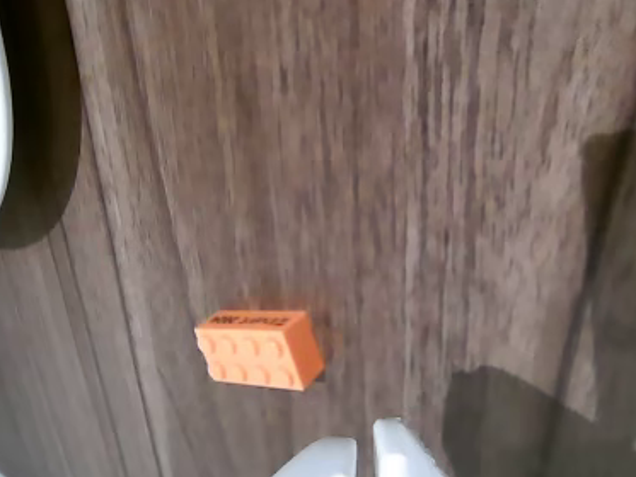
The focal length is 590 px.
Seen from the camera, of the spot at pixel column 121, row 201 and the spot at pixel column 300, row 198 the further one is the spot at pixel column 121, row 201.
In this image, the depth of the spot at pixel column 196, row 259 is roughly 17.6 centimetres.
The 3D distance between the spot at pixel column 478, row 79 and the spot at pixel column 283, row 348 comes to 8.1 centimetres.
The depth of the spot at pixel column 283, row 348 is 15.1 centimetres.
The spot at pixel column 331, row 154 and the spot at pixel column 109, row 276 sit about 11.2 centimetres from each other.
